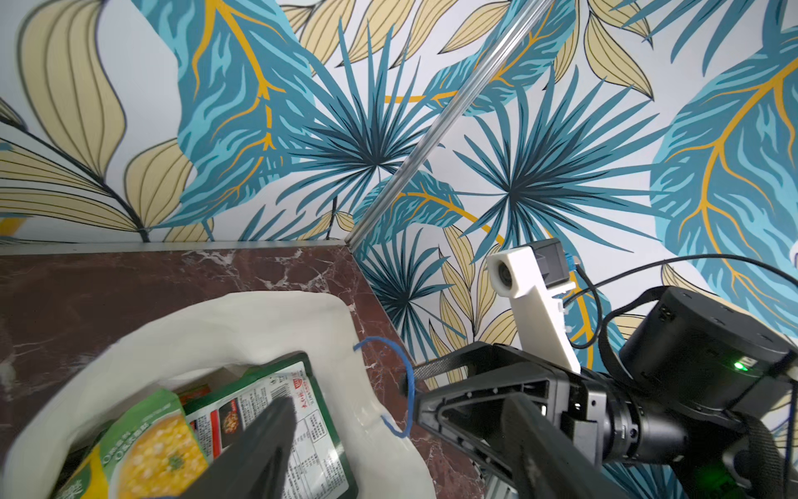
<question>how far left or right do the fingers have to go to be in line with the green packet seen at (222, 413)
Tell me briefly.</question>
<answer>Measured left/right from the fingertips, the green packet seen at (222, 413) sits 20.4 cm left.</answer>
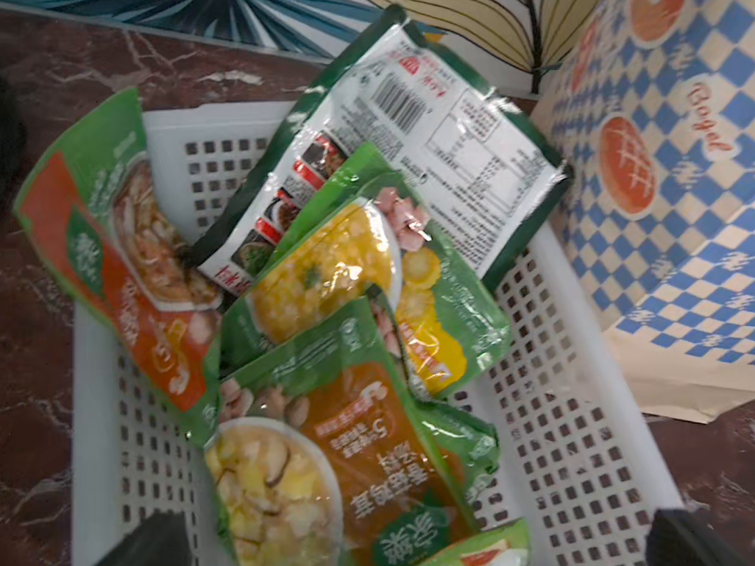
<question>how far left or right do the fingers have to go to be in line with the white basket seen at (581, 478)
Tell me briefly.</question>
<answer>Measured left/right from the fingertips, the white basket seen at (581, 478) sits 9.9 cm right.</answer>
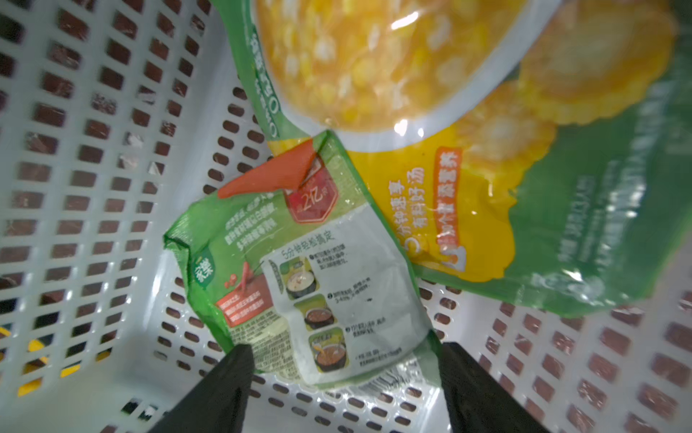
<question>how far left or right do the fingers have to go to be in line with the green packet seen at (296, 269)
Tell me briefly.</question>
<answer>Measured left/right from the fingertips, the green packet seen at (296, 269) sits 2.1 cm left.</answer>
